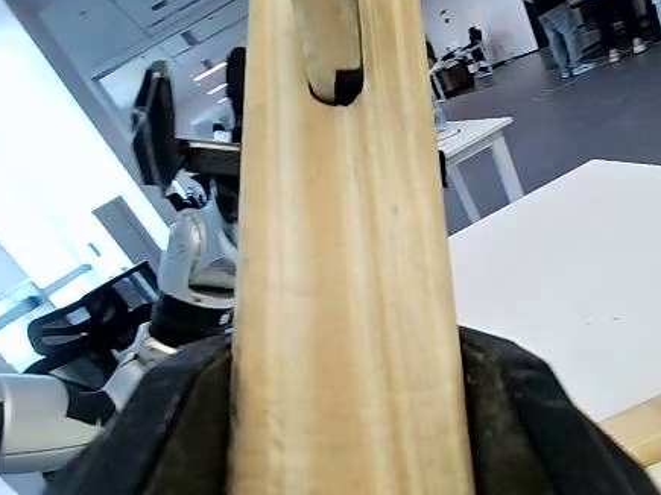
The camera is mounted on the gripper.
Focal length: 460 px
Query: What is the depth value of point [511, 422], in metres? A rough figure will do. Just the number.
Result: 0.06
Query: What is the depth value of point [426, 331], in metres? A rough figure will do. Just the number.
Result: 0.08
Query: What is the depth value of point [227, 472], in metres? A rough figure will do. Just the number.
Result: 0.07
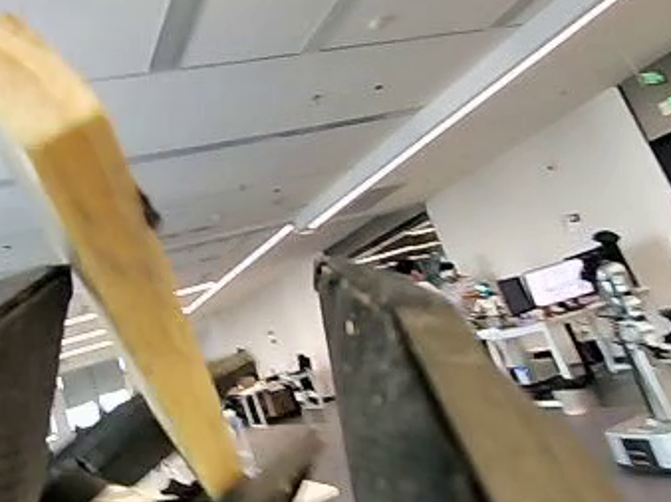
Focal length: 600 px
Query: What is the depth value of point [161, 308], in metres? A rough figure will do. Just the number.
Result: 0.10
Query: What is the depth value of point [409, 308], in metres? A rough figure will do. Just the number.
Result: 0.08
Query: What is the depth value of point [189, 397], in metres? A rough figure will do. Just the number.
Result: 0.10
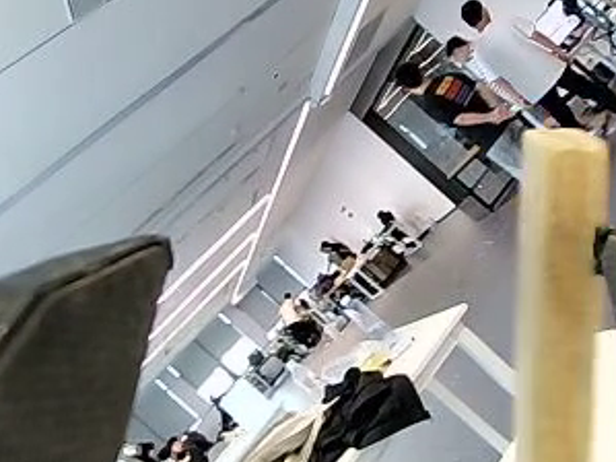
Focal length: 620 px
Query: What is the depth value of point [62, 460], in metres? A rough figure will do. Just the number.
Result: 0.07
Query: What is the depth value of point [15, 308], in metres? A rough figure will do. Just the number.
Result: 0.08
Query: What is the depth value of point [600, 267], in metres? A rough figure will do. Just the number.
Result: 0.10
